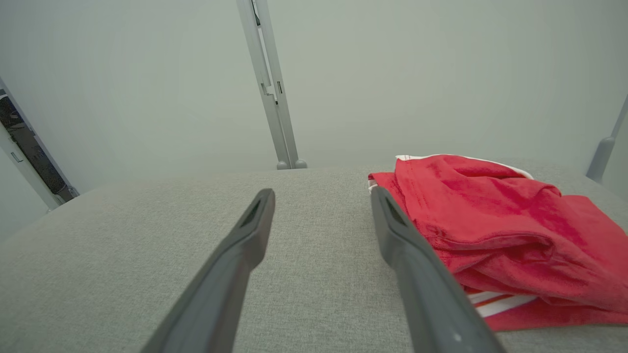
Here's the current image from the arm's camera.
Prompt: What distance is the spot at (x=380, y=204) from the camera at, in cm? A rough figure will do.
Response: 10

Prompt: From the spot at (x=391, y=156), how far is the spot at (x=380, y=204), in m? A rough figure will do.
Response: 0.71

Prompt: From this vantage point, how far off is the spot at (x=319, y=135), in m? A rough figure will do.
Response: 0.79

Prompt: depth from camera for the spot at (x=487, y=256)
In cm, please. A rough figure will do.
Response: 17

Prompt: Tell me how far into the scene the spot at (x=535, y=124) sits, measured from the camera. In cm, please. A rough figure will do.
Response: 67

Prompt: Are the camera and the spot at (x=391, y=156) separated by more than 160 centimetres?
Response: no

